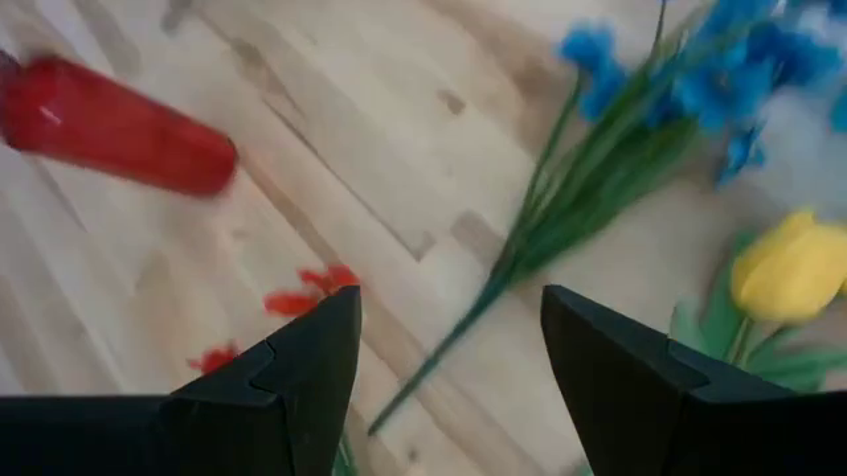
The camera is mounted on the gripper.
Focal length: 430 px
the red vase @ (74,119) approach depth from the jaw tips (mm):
114
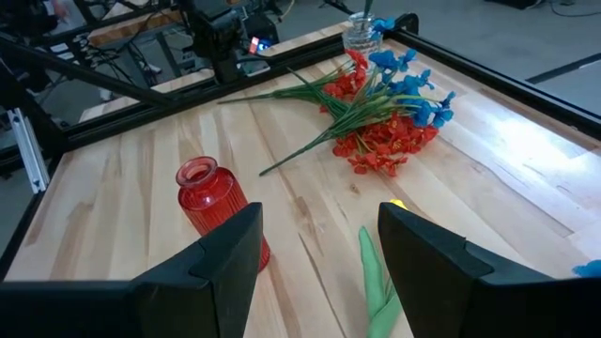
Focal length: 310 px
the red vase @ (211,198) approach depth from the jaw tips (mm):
125
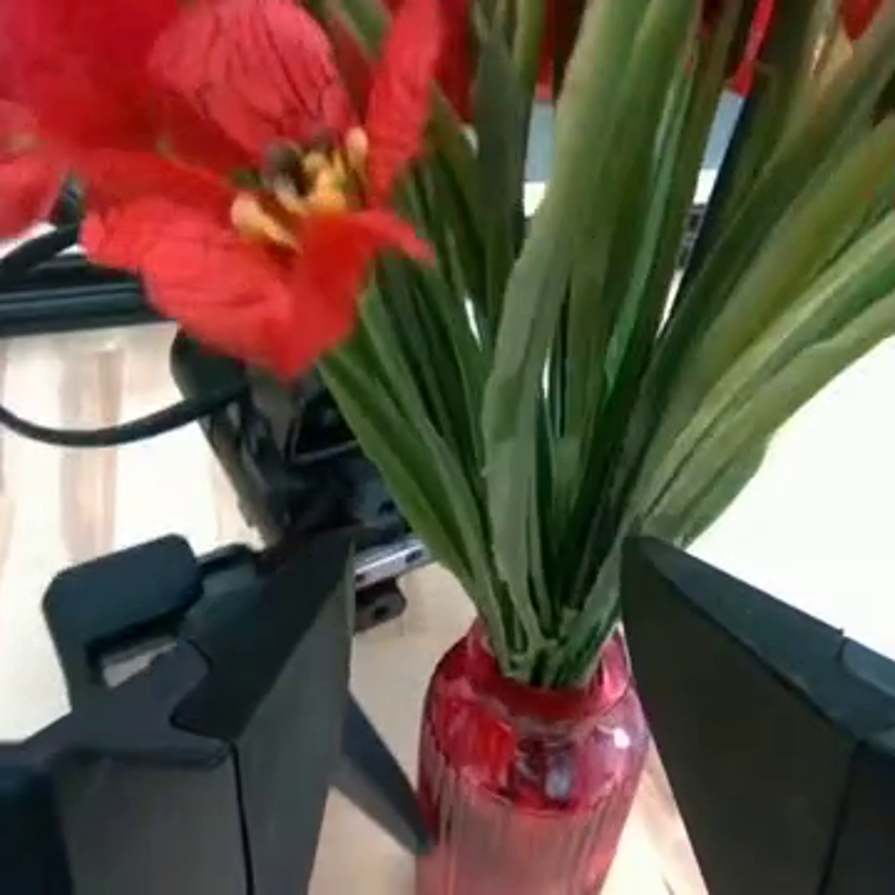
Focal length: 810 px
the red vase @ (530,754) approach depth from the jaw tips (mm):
32
